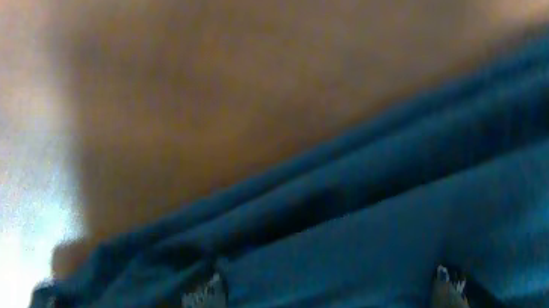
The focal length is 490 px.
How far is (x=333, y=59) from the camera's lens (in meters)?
0.097

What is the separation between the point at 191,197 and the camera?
101 millimetres

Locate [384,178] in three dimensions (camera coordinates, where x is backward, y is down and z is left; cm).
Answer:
(-10.3, 0.5, -2.4)

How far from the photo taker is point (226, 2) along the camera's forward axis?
9.2cm

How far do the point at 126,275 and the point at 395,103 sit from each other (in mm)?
64

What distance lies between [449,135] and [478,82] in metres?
0.013

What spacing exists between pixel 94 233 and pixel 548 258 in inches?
3.83

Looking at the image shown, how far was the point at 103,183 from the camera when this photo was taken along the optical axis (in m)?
0.098

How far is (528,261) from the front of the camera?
0.107 meters

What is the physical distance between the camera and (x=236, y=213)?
3.97 inches

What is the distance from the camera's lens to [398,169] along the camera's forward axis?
0.103 metres

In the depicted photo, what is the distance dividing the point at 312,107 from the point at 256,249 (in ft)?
0.102

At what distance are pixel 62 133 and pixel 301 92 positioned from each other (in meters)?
0.045

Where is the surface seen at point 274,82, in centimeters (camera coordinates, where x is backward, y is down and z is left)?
(-9.7, -1.4, 0.0)

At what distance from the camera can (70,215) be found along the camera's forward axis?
0.099 m

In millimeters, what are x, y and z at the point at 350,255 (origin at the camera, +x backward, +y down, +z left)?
(-104, 21, -16)

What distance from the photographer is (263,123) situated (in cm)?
9.9

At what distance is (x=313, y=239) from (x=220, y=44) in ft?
0.143
